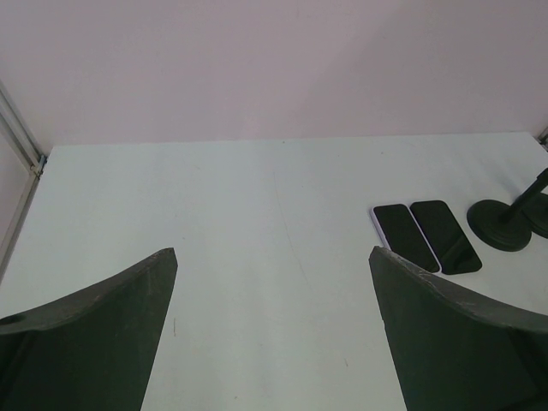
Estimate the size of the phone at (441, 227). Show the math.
True span ≈ 14.8 cm
Edge pixels: (428, 201), (464, 272)
Apparent span = sqrt((464 - 428)^2 + (272 - 201)^2) = 80 px
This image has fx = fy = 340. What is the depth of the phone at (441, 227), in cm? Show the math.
Depth = focal length * true span / apparent span = 340 * 14.8 / 80 = 62.9 cm
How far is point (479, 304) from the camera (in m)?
0.081
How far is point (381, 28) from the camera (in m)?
0.572
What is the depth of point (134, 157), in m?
0.662
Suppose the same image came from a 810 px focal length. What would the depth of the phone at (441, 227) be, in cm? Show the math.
Depth = focal length * true span / apparent span = 810 * 14.8 / 80 = 149.8 cm
